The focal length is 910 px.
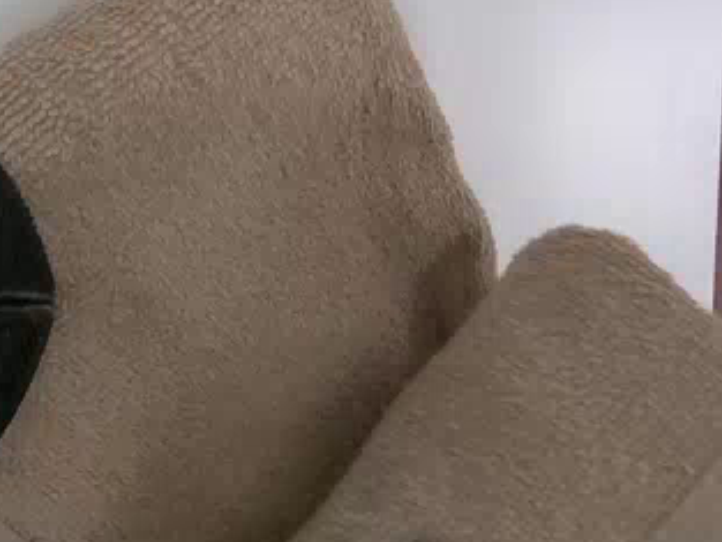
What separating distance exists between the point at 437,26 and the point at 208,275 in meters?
0.135

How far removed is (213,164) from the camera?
224 millimetres

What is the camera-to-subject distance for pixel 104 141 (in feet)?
0.675

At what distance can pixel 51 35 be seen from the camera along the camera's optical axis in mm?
199

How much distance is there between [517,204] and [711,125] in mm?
202

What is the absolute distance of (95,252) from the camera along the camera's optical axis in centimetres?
21.0

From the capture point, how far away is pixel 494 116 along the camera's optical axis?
13.69 inches

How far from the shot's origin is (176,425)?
234 mm

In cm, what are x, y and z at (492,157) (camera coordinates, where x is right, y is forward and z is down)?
(5.1, 35.1, -4.3)

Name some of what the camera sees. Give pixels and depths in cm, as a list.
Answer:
- towel [215, 197]: 22.6 cm

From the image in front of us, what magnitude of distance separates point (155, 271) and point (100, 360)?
0.025 meters

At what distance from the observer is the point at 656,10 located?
43.5 cm

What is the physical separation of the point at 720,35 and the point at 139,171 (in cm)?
39.5

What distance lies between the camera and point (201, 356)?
9.20 inches

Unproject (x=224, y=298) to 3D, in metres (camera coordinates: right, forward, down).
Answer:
(-0.035, 0.233, 0.007)
